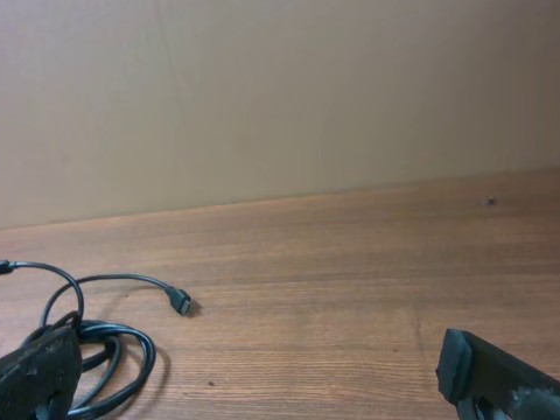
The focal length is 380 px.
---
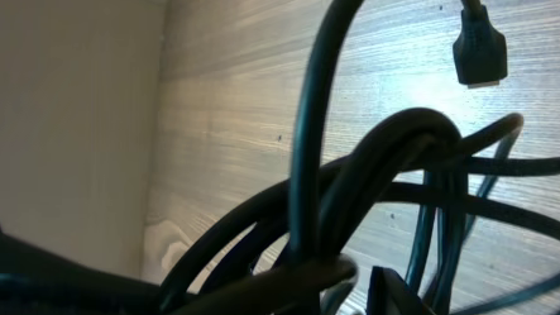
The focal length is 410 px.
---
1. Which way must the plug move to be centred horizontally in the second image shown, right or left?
Left
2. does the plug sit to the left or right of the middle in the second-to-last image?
Left
